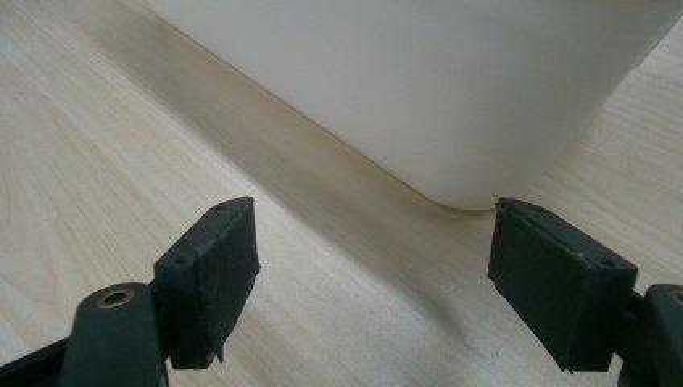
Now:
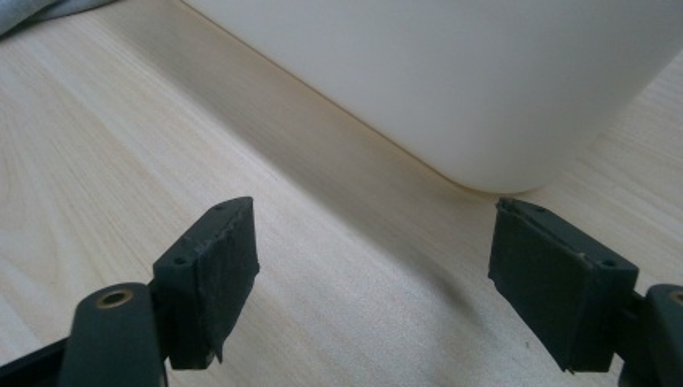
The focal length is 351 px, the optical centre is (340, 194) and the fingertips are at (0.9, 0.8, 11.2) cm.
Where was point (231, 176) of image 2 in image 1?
[220, 197]
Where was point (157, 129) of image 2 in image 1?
[150, 153]
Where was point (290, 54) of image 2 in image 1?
[276, 80]
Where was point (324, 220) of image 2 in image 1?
[307, 237]
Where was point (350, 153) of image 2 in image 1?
[332, 174]
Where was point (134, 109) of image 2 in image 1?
[129, 133]
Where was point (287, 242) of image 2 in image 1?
[272, 259]
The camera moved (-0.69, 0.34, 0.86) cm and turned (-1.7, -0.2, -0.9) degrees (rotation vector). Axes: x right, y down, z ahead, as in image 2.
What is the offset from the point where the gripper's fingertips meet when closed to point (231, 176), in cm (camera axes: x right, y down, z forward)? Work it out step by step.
In image 1: (220, 197)
Lens distortion: small
Without the rotation = (220, 197) rotated by (1.7, 0.2, 0.9) degrees = (221, 185)
Parallax in x = 221 - 231 = -10 px
Pixels from centre = 221 - 340 = -119 px
Depth = (focal length × move right - pixels from centre × move ahead) / parallax = (351 × (-0.69) - (-119) × 0.86) / (-10) = (-242.19 - (-102.34)) / (-10) = -139.85 / (-10) = 14.0 cm
Right of the camera = (x - centre x) × depth / focal length = (231 - 340) × 14.0 / 351 = -4.3 cm
Down from the camera = (y - centre y) × depth / focal length = (176 - 194) × 14.0 / 351 = -0.7 cm
Offset = (right, down, depth) - fingertips = (-4.3, -0.7, 14.0) - (0.9, 0.8, 11.2) = (-5.2, -1.5, 2.8) cm
Between the fingers? no
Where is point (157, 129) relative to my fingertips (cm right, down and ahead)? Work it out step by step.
In image 1: (150, 153)
Lens distortion: small
Without the rotation = (150, 153) rotated by (1.7, 0.2, 0.9) degrees = (152, 140)
Parallax in y = 140 - 129 = 11 px
Pixels from centre = 140 - 194 = -54 px
Depth = (focal length × move down - pixels from centre × move ahead) / parallax = (351 × 0.34 - (-54) × 0.86) / 11 = (119.34 - (-46.44)) / 11 = 165.78 / 11 = 15.1 cm
Right of the camera = (x - centre x) × depth / focal length = (157 - 340) × 15.1 / 351 = -7.9 cm
Down from the camera = (y - centre y) × depth / focal length = (129 - 194) × 15.1 / 351 = -2.8 cm
Offset = (right, down, depth) - fingertips = (-7.9, -2.8, 15.1) - (0.9, 0.8, 11.2) = (-8.8, -3.6, 3.9) cm
Between the fingers? no
